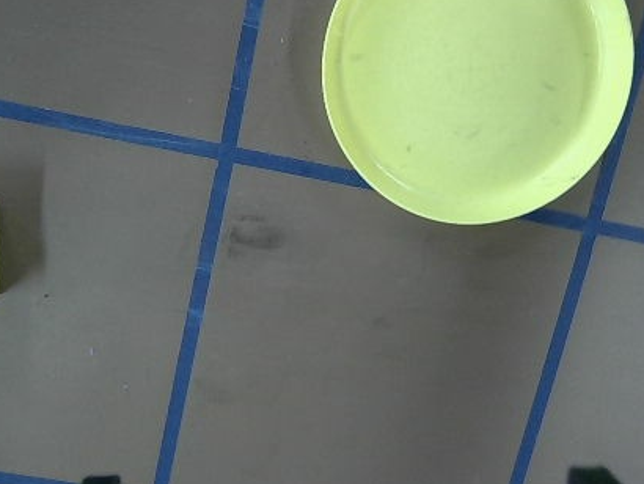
### How far away from the viewer does the spot at pixel (36, 288) sit?
44.3 centimetres

### What's the 3D distance the spot at pixel (376, 101) to the spot at pixel (7, 450)?
32.4 centimetres

### Please tell me the depth of the spot at pixel (129, 409) as seen from the camera.
46.9 centimetres

### Is the yellow plate at pixel (479, 62) more distant from the camera than 60 centimetres? Reply YES or NO.
NO

